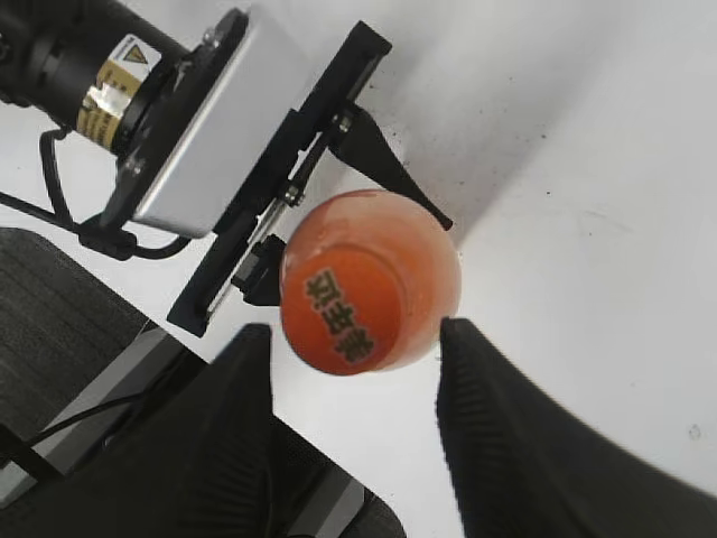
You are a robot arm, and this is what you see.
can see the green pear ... no
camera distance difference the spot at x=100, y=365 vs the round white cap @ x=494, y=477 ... not in the image
the cap depth ... 124 mm
